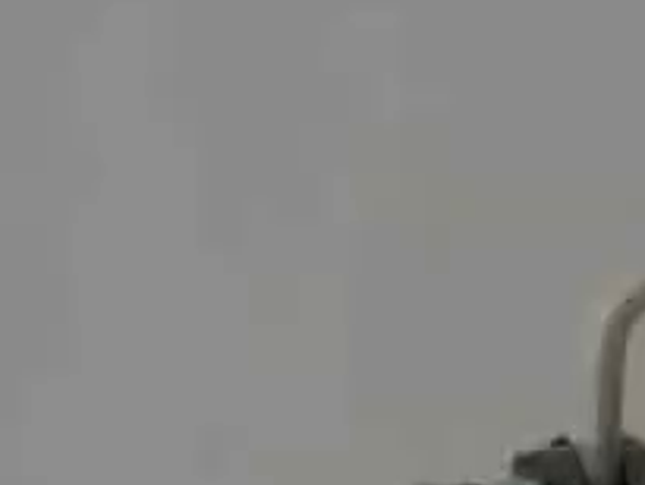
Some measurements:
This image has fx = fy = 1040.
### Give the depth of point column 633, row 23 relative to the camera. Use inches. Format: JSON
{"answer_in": 19.7}

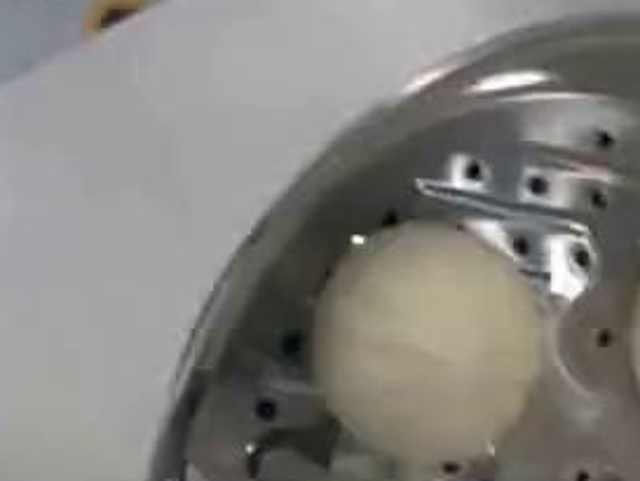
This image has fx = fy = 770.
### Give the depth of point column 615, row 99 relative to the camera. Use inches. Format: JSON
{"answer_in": 10.8}

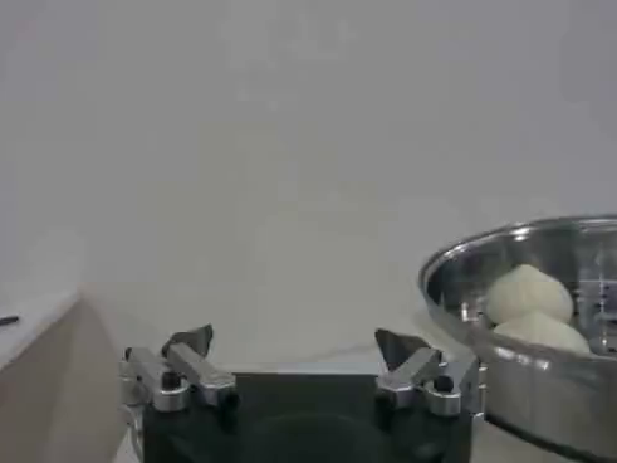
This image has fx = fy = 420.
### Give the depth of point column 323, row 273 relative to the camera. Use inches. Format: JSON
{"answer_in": 27.0}

